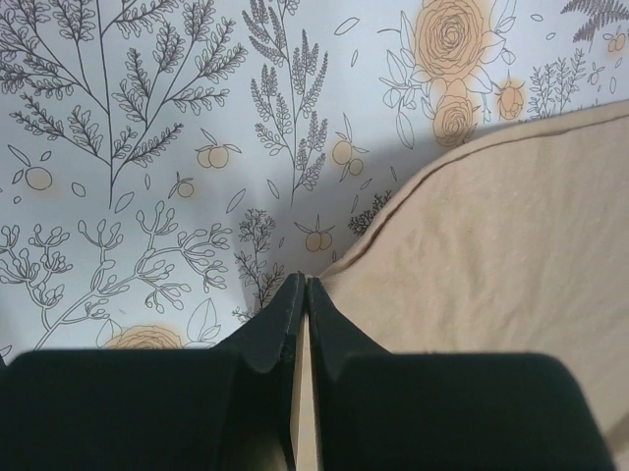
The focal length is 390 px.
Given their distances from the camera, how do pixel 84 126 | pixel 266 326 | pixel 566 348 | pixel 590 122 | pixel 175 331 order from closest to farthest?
pixel 266 326 < pixel 84 126 < pixel 175 331 < pixel 590 122 < pixel 566 348

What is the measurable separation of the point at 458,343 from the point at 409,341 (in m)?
0.046

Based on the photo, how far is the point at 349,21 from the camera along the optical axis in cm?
16.7

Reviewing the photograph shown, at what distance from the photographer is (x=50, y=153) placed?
5.73 inches

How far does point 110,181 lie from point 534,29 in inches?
8.83

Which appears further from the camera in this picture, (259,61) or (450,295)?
(450,295)

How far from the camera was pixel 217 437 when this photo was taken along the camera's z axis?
0.030 metres

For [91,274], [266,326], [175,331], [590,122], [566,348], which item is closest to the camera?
[266,326]

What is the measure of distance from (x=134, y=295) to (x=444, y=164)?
17.3cm

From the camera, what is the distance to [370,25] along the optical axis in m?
0.171

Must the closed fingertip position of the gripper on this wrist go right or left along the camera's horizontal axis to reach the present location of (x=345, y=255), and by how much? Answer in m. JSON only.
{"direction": "right", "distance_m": 0.022}

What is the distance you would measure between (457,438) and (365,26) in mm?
180

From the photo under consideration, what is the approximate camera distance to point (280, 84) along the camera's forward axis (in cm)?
16.7

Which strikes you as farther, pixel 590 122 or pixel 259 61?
pixel 590 122

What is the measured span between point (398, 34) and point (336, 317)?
0.143 m

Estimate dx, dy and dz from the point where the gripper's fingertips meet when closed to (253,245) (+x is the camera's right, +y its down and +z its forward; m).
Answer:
(-0.025, -0.015, 0.041)

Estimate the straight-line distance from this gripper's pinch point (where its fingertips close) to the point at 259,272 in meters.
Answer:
0.053

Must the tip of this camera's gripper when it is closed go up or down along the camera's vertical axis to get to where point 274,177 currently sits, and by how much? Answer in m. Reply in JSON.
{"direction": "up", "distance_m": 0.047}

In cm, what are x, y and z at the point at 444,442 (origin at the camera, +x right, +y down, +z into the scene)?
(1.0, 1.5, 2.9)

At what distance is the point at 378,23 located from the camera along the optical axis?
0.564 ft

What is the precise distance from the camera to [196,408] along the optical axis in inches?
1.20

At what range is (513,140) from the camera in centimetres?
22.4

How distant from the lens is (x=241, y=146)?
17.1cm

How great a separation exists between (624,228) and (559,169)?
0.348 feet

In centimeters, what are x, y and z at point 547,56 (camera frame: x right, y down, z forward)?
(13.4, -10.2, 21.2)

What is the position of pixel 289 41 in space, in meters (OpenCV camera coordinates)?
(-0.007, -0.083, 0.162)

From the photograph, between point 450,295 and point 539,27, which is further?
point 450,295
